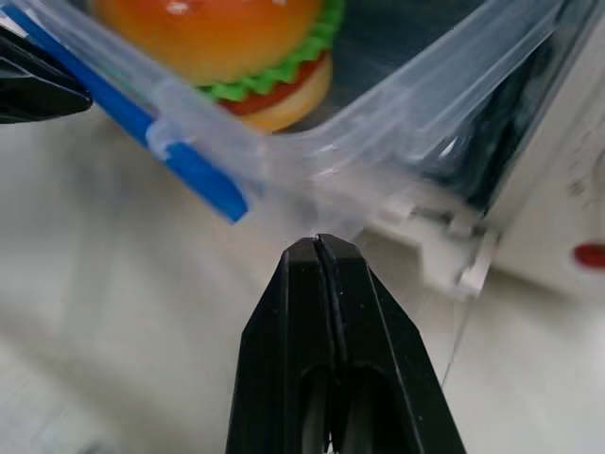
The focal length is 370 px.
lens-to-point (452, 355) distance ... 136 mm
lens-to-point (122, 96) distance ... 147 mm
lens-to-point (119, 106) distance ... 146 mm
